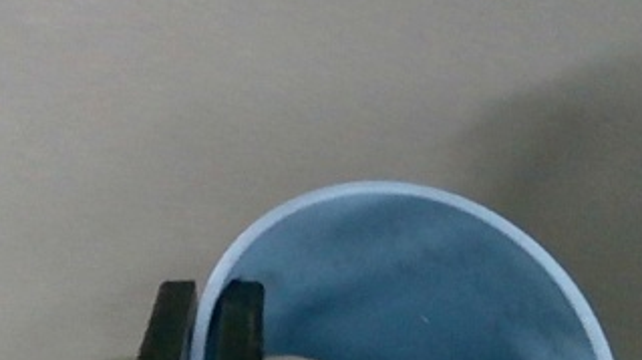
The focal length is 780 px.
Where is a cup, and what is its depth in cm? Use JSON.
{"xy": [417, 310], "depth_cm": 18.3}
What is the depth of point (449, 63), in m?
0.224
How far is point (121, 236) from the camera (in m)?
0.287
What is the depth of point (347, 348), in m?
0.200
